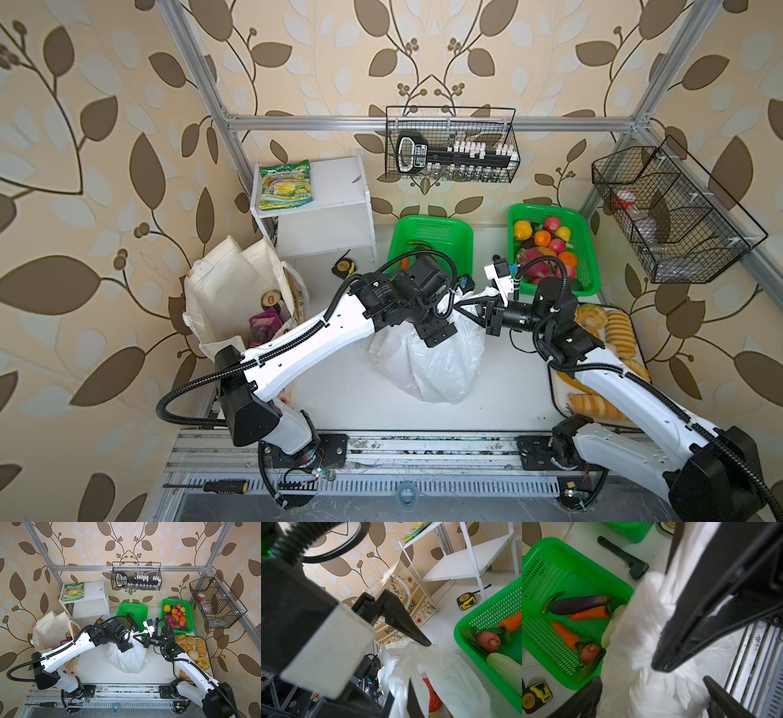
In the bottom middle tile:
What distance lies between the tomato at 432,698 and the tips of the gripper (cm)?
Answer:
3.5 centimeters
